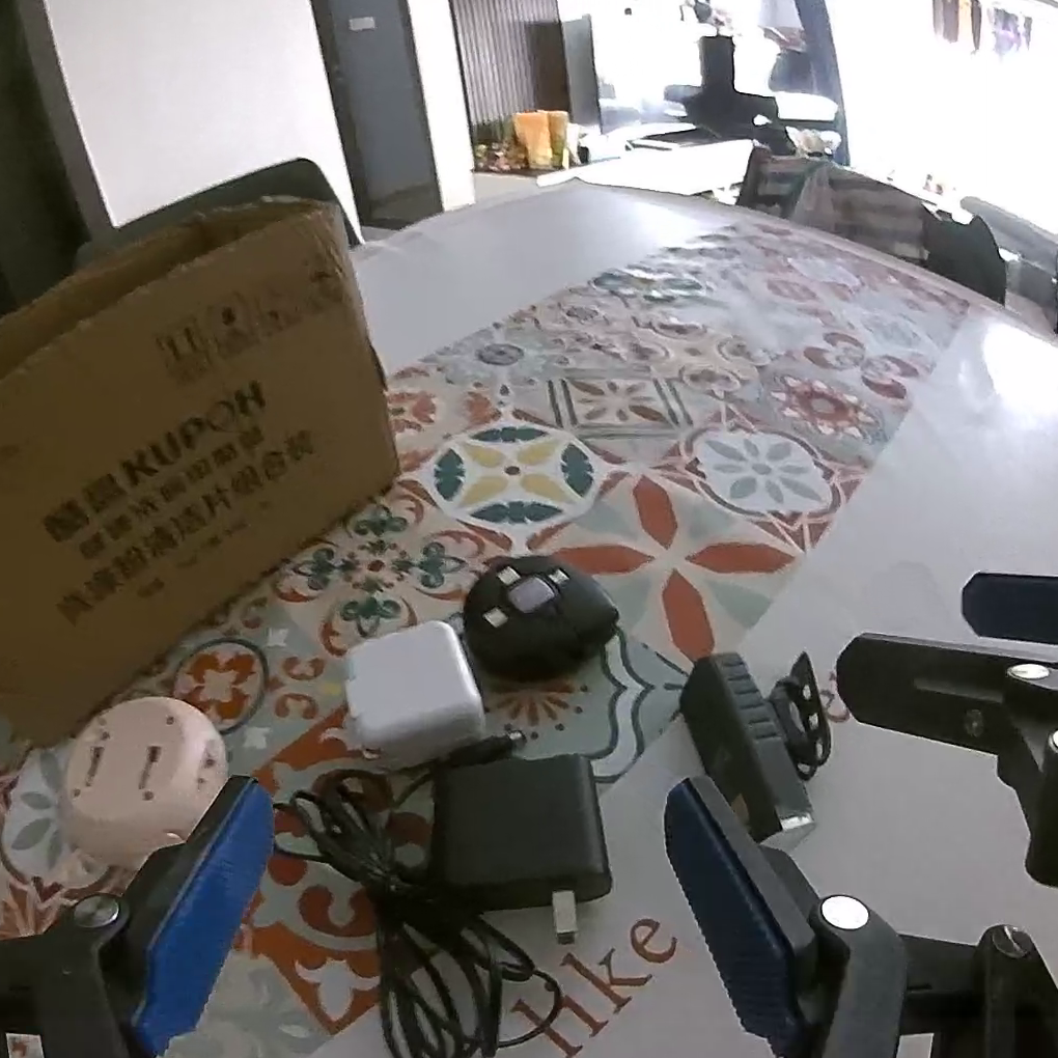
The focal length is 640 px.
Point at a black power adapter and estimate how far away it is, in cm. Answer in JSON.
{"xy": [527, 838], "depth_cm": 17.7}
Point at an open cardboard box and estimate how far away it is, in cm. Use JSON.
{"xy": [122, 496], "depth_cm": 21.6}
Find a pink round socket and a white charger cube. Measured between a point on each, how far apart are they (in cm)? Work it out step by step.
Pink round socket: at (143, 776), depth: about 19.8 cm
White charger cube: at (418, 693), depth: about 21.4 cm
Gap in the image plane: about 10.1 cm
Depth gap = 21.4 - 19.8 = 1.6 cm
Distance = sqrt(gap in the image plane^2 + depth gap^2) = sqrt(10.1^2 + 1.6^2) = 10.2 cm
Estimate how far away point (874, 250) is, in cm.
52.9
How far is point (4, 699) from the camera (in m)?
0.21
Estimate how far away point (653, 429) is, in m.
0.34
